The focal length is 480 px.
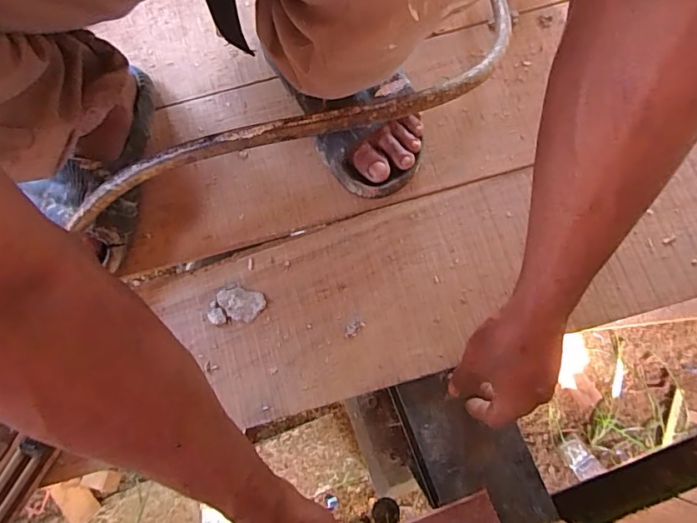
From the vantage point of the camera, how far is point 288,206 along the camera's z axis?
53.2 cm

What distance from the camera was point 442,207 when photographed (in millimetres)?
527

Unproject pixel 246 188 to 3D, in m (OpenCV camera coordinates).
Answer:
(-0.114, -0.082, 0.537)

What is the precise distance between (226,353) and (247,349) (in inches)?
0.89

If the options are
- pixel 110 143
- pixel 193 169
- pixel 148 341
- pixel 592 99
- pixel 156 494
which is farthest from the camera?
pixel 156 494

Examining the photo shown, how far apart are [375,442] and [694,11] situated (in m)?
1.027

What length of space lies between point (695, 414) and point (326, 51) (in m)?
1.504

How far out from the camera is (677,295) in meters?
0.495

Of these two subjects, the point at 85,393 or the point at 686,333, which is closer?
the point at 85,393

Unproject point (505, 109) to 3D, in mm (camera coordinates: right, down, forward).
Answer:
(181, -176, 553)

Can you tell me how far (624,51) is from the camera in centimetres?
22.5

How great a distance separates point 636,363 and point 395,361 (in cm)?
115.2

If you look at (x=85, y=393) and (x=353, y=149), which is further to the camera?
(x=353, y=149)

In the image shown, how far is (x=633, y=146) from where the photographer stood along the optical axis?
0.248 meters

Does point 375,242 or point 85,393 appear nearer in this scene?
point 85,393

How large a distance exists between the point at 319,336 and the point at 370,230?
0.129 meters

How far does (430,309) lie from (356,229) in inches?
4.64

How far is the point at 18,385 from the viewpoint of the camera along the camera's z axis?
0.227 metres

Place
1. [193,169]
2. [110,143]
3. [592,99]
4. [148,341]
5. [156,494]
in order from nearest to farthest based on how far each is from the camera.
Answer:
[592,99]
[148,341]
[110,143]
[193,169]
[156,494]

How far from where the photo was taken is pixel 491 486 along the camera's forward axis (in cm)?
46.7

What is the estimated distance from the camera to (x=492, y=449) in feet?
1.568

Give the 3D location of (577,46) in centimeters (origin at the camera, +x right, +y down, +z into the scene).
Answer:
(12.0, -11.2, 25.0)

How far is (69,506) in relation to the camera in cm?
124.3
